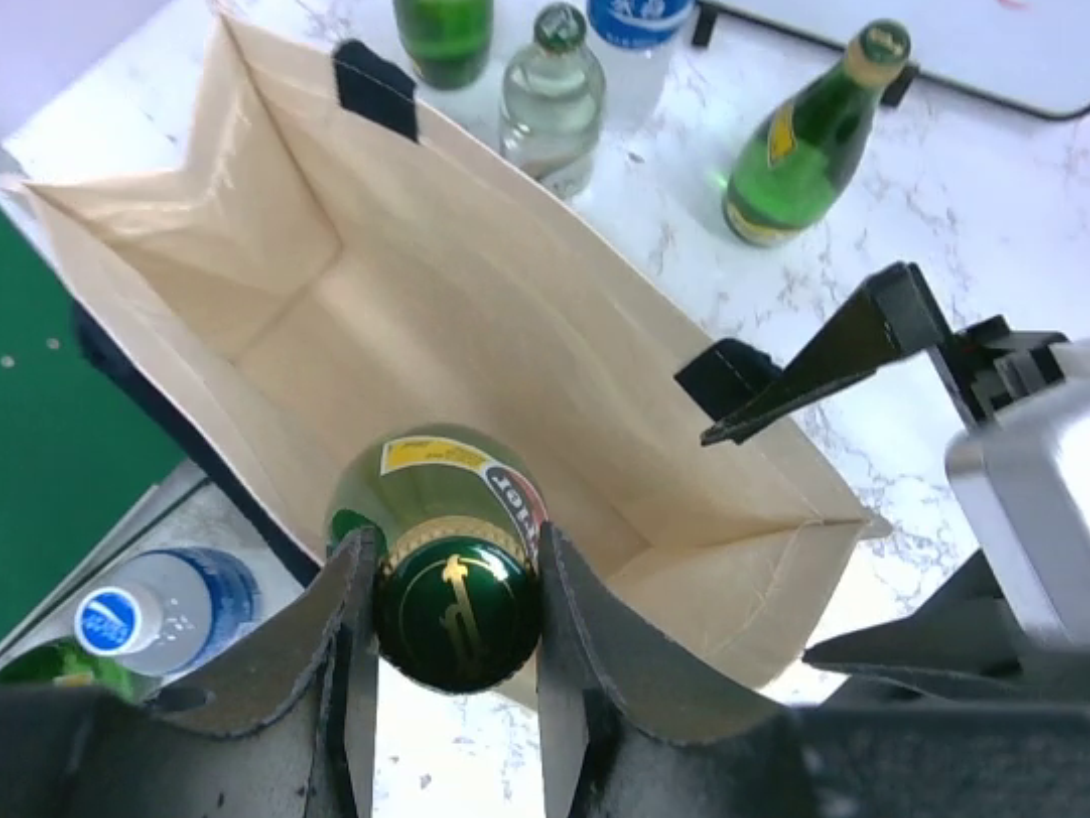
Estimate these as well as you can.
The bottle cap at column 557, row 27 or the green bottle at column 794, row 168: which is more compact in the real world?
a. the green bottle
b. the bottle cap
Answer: b
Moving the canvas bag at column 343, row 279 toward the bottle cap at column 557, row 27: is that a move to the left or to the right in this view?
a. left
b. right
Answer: b
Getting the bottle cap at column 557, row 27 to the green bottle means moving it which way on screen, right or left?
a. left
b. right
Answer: b
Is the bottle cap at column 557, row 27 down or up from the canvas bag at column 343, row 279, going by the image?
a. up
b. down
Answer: a
